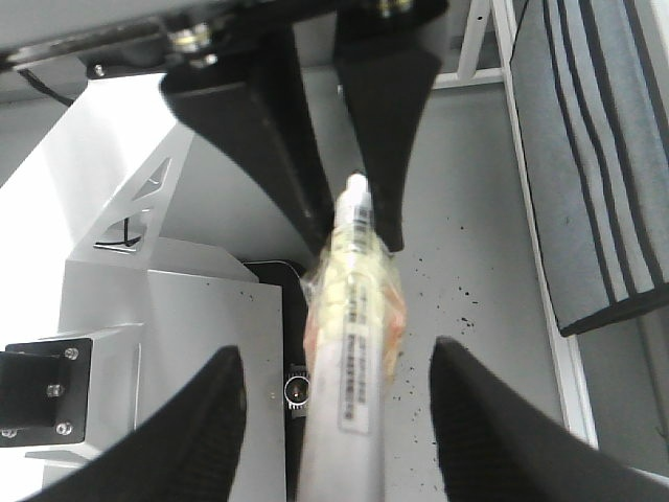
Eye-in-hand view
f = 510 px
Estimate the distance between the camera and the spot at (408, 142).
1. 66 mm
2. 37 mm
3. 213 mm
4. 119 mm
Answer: 4
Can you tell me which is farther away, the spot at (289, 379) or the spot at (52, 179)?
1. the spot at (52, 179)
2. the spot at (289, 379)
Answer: 2
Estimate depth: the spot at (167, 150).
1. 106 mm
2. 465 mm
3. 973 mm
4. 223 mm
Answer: 2
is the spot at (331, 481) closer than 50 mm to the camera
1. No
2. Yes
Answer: 1
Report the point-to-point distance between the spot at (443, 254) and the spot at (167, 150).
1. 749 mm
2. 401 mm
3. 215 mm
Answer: 1
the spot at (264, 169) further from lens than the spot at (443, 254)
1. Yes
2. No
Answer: 2
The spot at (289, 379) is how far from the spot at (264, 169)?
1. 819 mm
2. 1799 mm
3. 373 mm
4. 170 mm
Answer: 1
